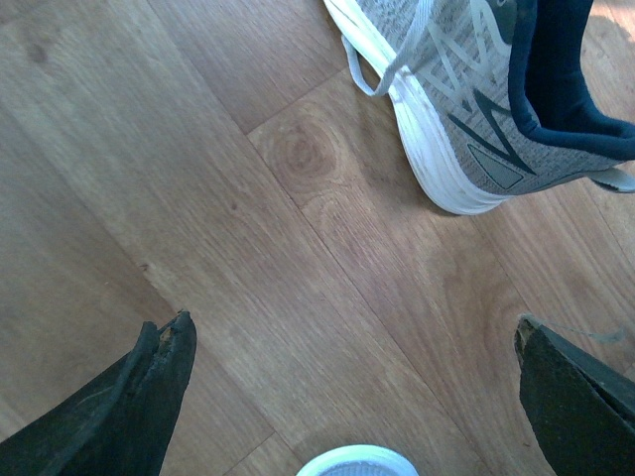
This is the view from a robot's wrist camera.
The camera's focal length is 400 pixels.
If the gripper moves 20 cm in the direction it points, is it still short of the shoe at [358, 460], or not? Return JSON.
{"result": false}
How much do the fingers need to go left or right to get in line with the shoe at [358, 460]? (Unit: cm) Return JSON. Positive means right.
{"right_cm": 1.9}
